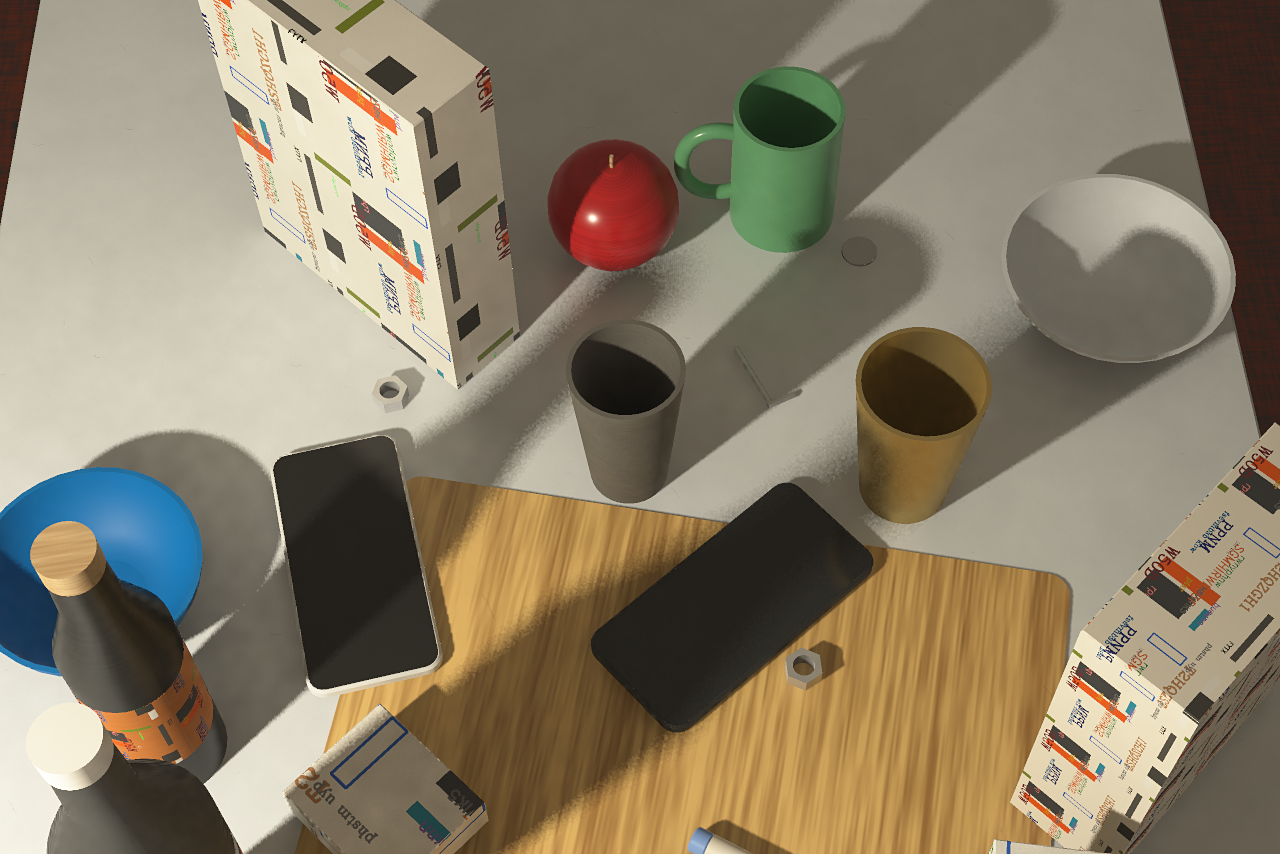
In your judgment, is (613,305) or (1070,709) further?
(613,305)

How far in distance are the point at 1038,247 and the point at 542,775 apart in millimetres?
465

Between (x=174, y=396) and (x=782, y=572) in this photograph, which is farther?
(x=174, y=396)

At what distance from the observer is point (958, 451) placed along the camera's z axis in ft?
3.530

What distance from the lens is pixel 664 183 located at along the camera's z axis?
1207 millimetres

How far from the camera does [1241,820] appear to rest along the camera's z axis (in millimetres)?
1054

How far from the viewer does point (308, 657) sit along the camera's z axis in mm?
1100

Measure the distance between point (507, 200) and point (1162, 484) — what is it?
45.4 cm

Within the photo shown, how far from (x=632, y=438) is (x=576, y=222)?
0.179 metres

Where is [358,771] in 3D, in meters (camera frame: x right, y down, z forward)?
(-0.150, 0.184, 1.043)

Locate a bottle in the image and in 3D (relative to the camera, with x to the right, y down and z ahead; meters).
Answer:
(126, 656), at (-0.247, 0.111, 0.940)

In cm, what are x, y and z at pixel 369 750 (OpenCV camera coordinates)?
(-14.5, 17.4, 104.9)

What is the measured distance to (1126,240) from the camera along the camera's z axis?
1.250 meters

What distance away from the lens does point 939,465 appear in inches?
42.57

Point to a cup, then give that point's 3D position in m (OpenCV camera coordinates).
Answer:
(626, 385), at (-0.008, -0.024, 1.140)

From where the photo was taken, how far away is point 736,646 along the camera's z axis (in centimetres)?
110.1

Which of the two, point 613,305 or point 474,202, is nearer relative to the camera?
point 474,202

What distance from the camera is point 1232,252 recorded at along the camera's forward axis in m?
2.377

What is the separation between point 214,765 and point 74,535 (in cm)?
22.6
